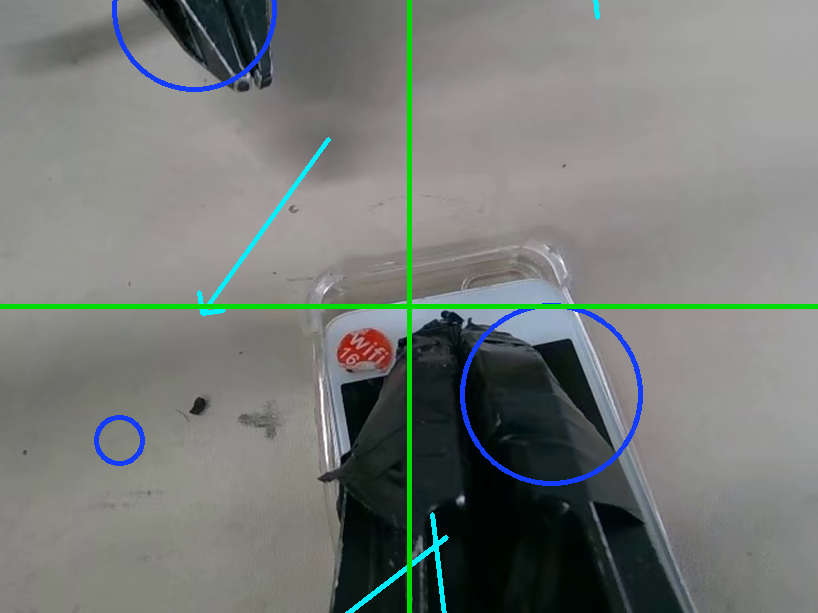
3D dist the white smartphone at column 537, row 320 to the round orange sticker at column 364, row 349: 3.7 centimetres
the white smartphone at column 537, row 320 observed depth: 10.8 centimetres
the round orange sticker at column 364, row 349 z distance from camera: 10.3 centimetres
